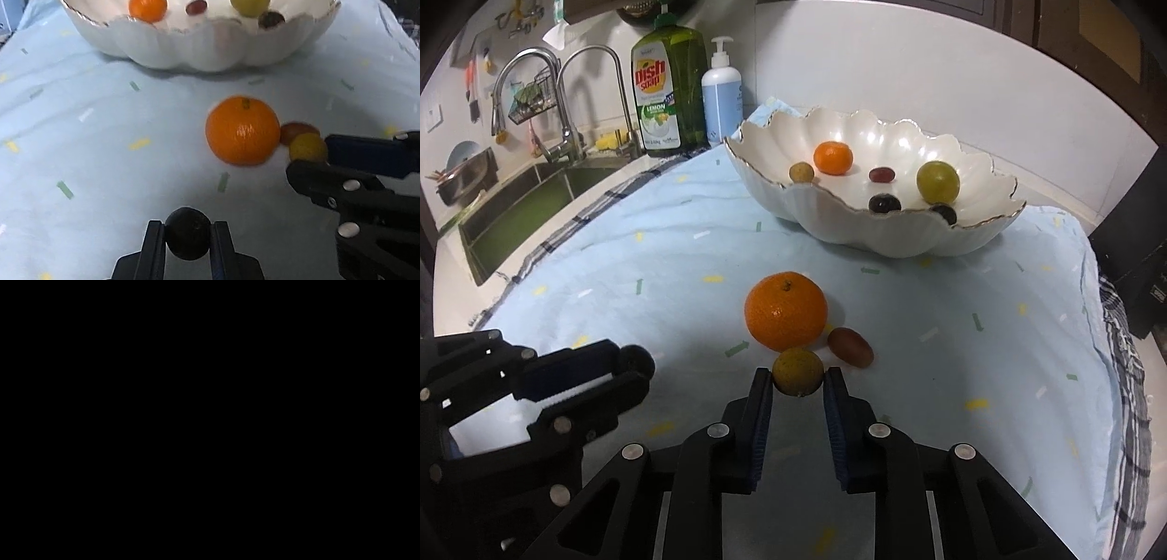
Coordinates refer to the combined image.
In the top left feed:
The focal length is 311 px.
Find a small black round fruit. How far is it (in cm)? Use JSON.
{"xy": [187, 233], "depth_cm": 11.5}
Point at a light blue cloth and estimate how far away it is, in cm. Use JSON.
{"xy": [39, 162], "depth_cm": 19.6}
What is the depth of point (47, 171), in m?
0.191
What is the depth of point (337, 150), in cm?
15.3
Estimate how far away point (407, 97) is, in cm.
24.3
